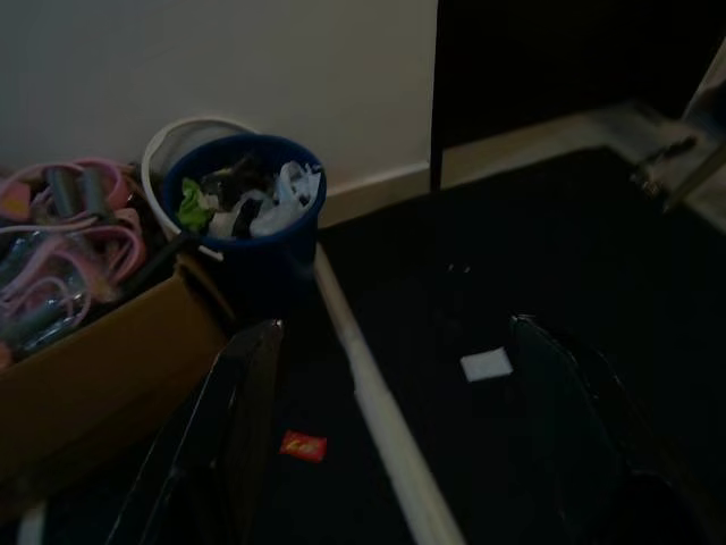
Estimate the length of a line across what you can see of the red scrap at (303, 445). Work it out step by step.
True size ≈ 9.0 cm
Opposite edges: (281, 440), (326, 451)
Size in pixels = √((326 − 281)² + (451 − 440)²) = 46 px
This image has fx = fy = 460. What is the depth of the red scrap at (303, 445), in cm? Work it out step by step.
Depth = focal length × true size ÷ size in pixels = 460 × 9.0 ÷ 46 = 90.0 cm
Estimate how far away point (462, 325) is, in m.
1.012
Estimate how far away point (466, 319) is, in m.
1.023
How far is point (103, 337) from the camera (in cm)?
67.5
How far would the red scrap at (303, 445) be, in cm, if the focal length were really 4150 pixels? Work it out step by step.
Depth = focal length × true size ÷ size in pixels = 4150 × 9.0 ÷ 46 = 812.0 cm
